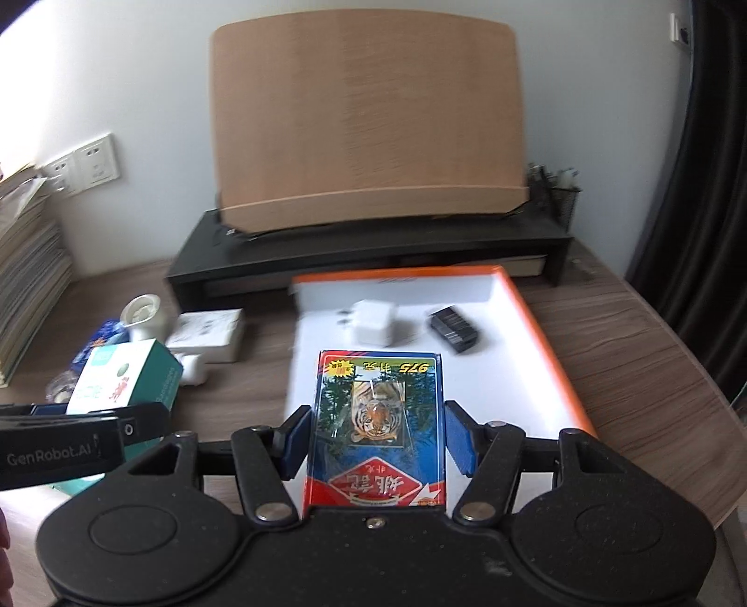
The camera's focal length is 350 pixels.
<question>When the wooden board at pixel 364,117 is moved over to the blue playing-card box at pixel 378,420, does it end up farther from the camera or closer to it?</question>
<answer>closer</answer>
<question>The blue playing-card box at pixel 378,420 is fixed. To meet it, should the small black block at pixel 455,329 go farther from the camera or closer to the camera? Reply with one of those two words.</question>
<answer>closer</answer>
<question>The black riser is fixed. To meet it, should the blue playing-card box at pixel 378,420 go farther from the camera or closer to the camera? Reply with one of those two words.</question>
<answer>farther</answer>
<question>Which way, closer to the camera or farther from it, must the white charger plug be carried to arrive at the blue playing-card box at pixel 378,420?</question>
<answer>closer</answer>
